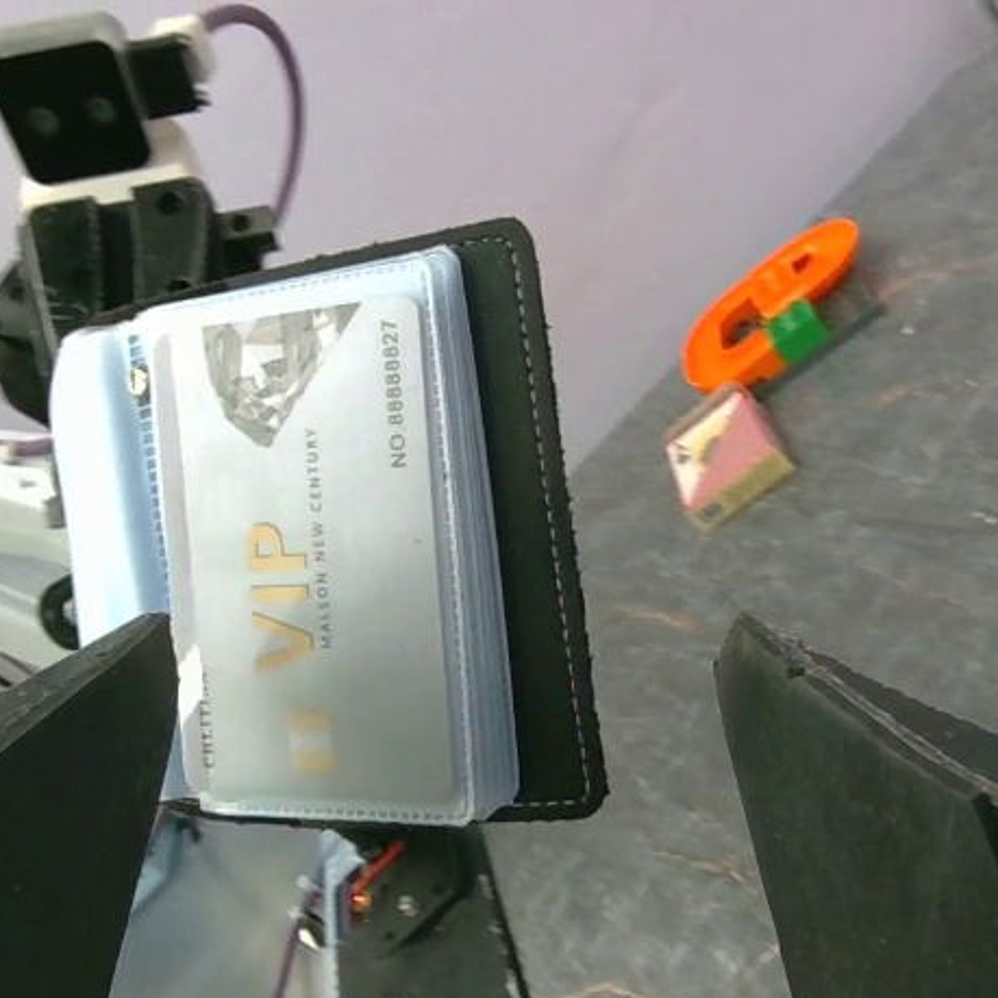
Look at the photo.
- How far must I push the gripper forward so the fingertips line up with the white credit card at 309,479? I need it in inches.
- About 1.0 inches along the axis.
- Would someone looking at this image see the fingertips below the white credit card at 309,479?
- Yes.
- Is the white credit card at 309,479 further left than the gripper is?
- Yes.
